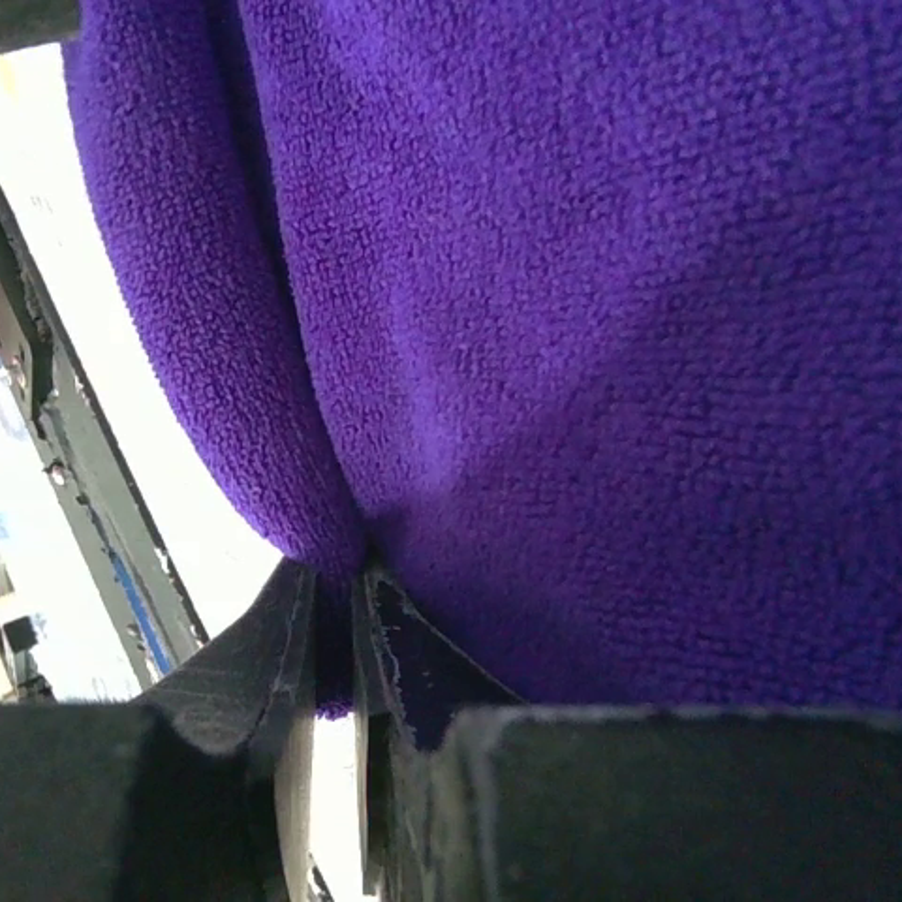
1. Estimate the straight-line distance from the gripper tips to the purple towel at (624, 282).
I'd put it at 3.4 inches.
